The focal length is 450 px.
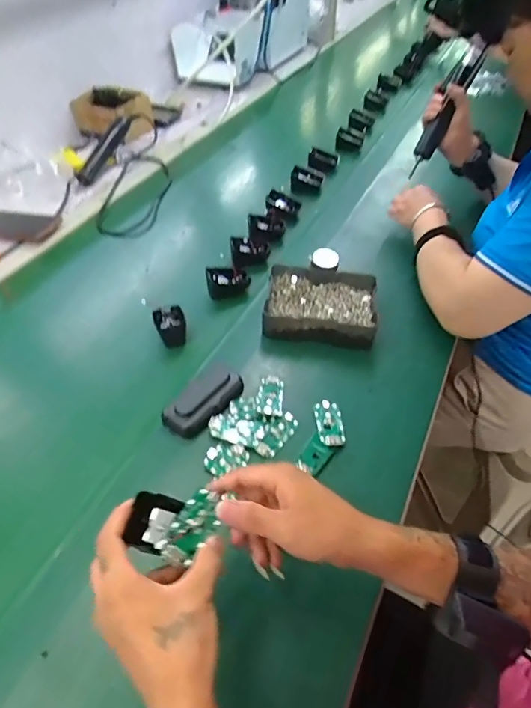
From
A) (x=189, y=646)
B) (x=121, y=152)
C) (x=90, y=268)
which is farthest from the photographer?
(x=121, y=152)

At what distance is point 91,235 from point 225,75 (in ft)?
2.451

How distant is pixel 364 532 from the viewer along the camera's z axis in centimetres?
35.1

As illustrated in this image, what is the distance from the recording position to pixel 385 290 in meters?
0.670

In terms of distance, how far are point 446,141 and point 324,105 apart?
111.1 cm

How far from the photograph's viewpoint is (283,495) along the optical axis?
14.40 inches

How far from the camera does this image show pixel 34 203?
977mm

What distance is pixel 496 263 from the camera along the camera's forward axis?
56.6 centimetres

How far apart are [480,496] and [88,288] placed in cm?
90.2

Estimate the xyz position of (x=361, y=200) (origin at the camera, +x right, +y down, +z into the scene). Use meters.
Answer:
(0.209, -0.333, 0.974)

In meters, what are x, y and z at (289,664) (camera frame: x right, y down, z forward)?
(0.021, 0.267, 0.384)

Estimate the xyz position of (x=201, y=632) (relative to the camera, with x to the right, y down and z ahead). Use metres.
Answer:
(-0.042, 0.184, 0.296)

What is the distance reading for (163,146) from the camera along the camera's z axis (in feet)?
3.564

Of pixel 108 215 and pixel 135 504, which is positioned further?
pixel 108 215

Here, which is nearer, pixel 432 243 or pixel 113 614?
pixel 113 614

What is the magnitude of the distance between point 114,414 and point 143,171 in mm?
600

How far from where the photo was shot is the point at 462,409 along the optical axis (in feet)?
2.561

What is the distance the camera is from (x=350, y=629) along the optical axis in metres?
0.416

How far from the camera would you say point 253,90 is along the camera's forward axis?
1389 millimetres

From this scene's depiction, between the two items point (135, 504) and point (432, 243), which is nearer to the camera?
point (135, 504)

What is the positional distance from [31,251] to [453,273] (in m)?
0.716

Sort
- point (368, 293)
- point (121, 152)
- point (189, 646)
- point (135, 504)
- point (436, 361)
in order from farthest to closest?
point (121, 152) → point (368, 293) → point (436, 361) → point (135, 504) → point (189, 646)

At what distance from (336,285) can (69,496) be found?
1.650 ft
